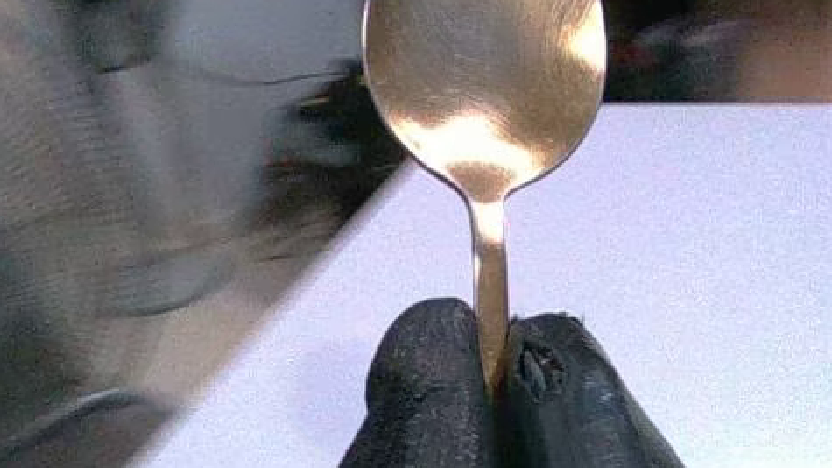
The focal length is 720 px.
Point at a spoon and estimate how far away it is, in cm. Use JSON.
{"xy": [480, 34], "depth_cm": 11.7}
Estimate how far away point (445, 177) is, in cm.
11.6
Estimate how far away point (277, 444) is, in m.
0.353
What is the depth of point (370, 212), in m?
0.563
